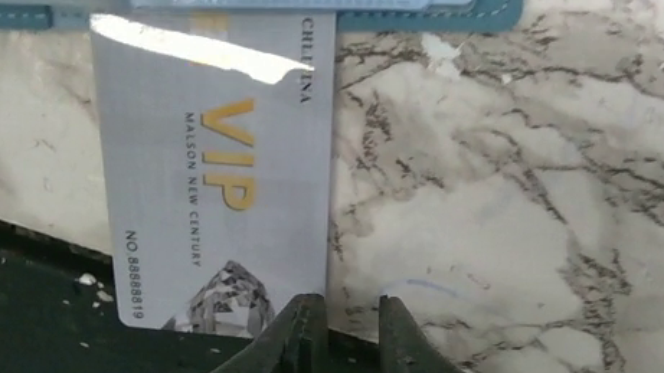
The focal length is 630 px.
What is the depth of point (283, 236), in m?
0.15
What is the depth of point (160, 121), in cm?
14.5
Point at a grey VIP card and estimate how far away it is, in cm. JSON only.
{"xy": [213, 79], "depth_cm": 14.1}
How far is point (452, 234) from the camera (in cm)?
15.2
